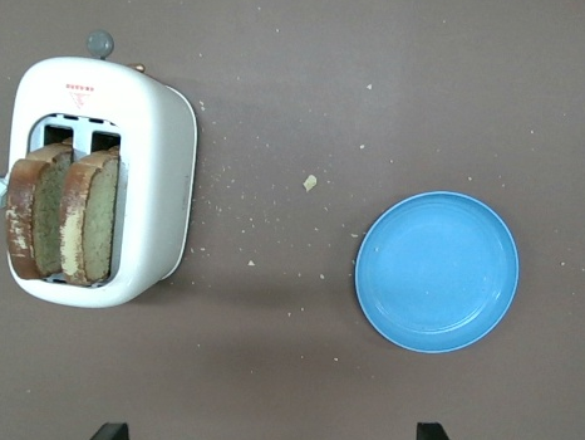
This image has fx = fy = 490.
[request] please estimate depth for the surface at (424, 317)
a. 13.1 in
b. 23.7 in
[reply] b.
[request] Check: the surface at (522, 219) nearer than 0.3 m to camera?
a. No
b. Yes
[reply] a.
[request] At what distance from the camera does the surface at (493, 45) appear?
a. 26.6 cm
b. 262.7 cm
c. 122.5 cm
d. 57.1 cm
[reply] d.
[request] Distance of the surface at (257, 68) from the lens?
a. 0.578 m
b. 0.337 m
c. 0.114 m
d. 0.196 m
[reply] a.
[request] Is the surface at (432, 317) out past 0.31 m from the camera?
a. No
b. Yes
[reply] b.
